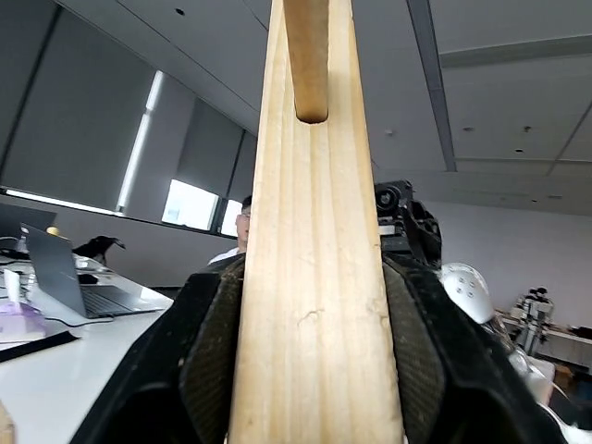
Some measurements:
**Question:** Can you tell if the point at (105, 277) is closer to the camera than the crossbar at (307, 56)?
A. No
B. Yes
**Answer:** A. No

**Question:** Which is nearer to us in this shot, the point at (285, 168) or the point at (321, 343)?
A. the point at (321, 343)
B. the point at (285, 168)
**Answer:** A. the point at (321, 343)

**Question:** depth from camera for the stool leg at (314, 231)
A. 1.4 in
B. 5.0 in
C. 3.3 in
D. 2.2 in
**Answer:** C. 3.3 in

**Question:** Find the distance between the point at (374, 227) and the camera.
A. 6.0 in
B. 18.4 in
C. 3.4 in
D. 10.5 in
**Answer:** C. 3.4 in

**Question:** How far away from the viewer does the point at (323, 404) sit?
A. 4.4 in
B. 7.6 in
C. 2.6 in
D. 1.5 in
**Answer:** C. 2.6 in

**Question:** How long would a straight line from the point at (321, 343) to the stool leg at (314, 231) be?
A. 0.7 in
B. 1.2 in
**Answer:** B. 1.2 in

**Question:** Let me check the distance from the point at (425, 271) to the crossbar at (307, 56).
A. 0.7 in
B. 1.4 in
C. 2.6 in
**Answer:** C. 2.6 in

